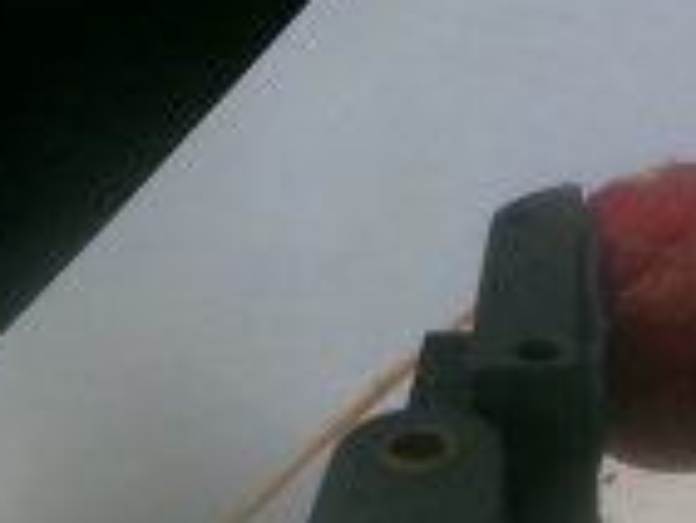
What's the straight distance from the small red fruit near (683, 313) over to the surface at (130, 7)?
Around 1043 mm
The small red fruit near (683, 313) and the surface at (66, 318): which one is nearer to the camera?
The small red fruit near (683, 313)
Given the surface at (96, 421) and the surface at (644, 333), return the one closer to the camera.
The surface at (644, 333)
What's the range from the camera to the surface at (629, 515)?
Around 224 mm
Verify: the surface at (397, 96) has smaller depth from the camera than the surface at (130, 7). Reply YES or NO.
YES
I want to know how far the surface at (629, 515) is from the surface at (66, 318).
Around 329 mm
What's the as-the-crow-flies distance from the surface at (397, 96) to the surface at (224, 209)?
Around 90 mm
